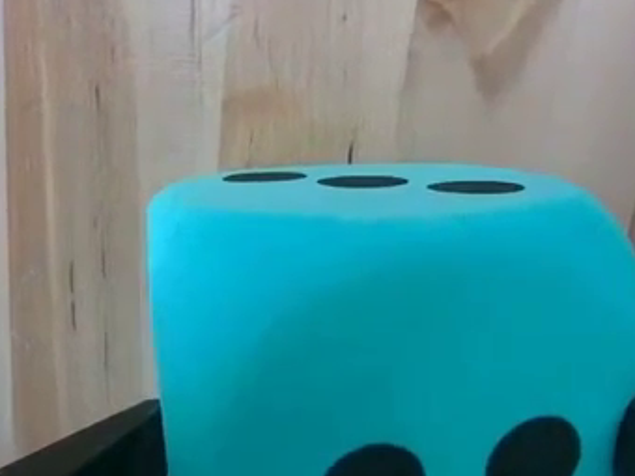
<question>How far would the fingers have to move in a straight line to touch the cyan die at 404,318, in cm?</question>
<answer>The gap is 3.5 cm.</answer>
